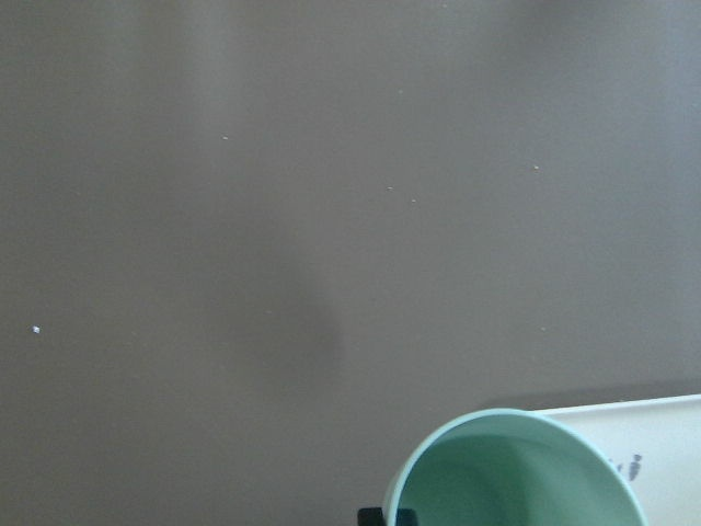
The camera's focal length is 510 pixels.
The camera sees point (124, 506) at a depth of 11.5 inches.
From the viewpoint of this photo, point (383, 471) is 12.3 inches away.
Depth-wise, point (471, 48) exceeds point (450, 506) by 4.3 inches.
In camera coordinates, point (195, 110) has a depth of 12.5 inches.
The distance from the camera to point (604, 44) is 14.0 inches.
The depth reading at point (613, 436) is 13.0 inches.
